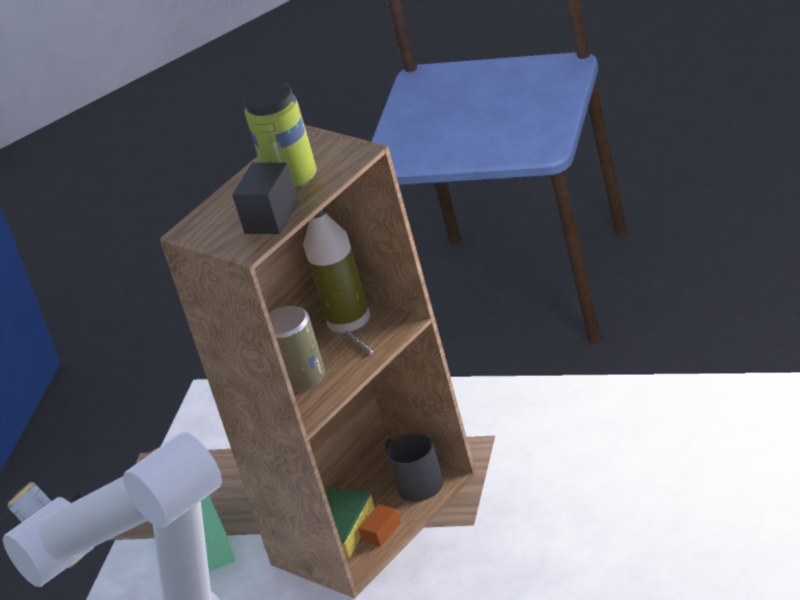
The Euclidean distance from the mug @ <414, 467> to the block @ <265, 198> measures 2 feet.
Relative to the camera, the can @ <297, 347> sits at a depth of 12 feet.
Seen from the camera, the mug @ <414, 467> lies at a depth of 13 feet.
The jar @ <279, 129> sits 12 feet from the camera.
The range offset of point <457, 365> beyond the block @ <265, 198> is 6 feet.
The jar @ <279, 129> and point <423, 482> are 2 feet apart.
